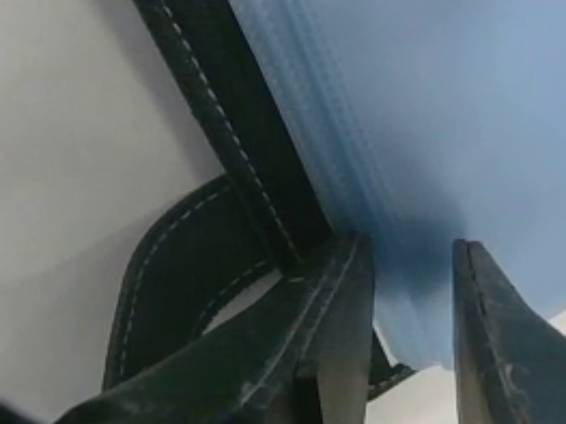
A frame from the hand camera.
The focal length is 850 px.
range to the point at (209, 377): 87 mm
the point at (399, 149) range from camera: 138 mm
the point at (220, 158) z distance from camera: 133 mm
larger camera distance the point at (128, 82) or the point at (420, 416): The point at (420, 416)
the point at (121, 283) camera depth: 141 mm
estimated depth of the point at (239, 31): 124 mm
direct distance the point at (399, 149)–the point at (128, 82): 44 mm
